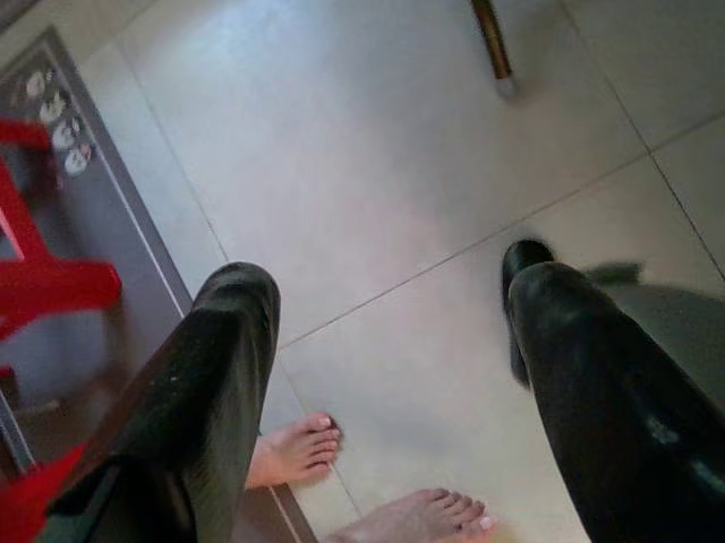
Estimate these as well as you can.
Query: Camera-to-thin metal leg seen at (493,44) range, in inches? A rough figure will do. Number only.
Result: 21
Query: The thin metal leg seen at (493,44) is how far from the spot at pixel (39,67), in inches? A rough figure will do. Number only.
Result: 29
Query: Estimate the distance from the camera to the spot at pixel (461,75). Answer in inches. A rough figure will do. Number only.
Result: 24
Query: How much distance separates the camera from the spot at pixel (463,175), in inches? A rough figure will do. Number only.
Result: 25
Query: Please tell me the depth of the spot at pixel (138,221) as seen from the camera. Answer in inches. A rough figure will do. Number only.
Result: 29
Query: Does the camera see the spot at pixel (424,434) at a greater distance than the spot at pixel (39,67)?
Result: no
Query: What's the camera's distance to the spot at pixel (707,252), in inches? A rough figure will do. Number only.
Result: 22
